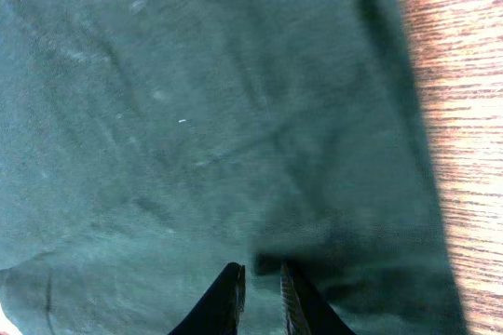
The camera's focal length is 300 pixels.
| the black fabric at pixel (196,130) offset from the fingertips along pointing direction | 26 mm |
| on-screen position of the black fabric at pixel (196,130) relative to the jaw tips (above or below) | above |
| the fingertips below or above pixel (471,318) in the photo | above |
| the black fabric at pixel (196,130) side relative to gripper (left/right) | left |
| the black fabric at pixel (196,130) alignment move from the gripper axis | left 23 mm, then up 40 mm |
